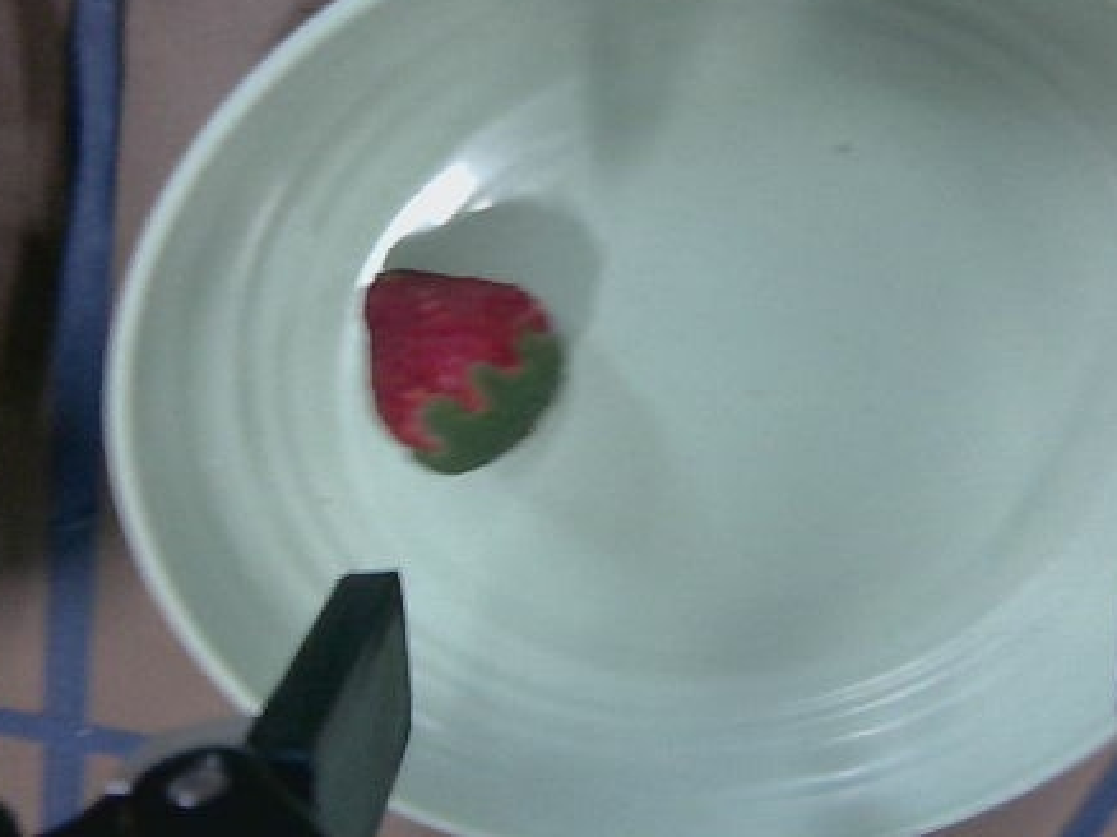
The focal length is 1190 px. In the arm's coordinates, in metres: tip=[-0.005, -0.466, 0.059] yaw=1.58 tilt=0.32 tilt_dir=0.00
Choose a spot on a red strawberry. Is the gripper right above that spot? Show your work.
Red strawberry: at (465, 348)
Spot straight below the gripper: (748, 368)
Gap right in the image: about -0.044 m
Gap up in the image: about 0.019 m
Image right, in the arm's axes = (cos(yaw), sin(yaw)) = (cos(1.58), sin(1.58)) = (-0.009, 1.000)
Image up, in the arm's axes = (-sin(yaw), cos(yaw)) = (-1.000, -0.009)
Move = gap right * image right + gap up * image up = -0.044 * (-0.009, 1.000) + 0.019 * (-1.000, -0.009) = (-0.019, -0.044) m
Target = tip + move = (-0.005, -0.466) + (-0.019, -0.044) = (-0.024, -0.510) m
Distance to move = sqrt((-0.019)^2 + (-0.044)^2) = 0.048 m
Lined up (within 0.02 m)? 0.048 >= 0.02, so no
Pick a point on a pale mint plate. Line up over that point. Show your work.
Pale mint plate: at (924, 251)
Spot straight below the gripper: (748, 368)
Gap right in the image: about 0.028 m
Gap up in the image: about 0.023 m
Image right, in the arm's axes = (cos(yaw), sin(yaw)) = (cos(1.58), sin(1.58)) = (-0.009, 1.000)
Image up, in the arm's axes = (-sin(yaw), cos(yaw)) = (-1.000, -0.009)
Move = gap right * image right + gap up * image up = 0.028 * (-0.009, 1.000) + 0.023 * (-1.000, -0.009) = (-0.023, 0.028) m
Target = tip + move = (-0.005, -0.466) + (-0.023, 0.028) = (-0.028, -0.438) m
Distance to move = sqrt((-0.023)^2 + 0.028^2) = 0.036 m
Already lined up (within 0.02 m)? 0.036 >= 0.02, so no
